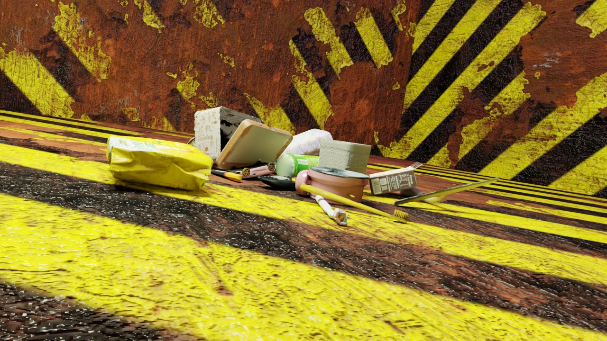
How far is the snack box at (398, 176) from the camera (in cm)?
104.4
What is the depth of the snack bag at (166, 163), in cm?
76.7
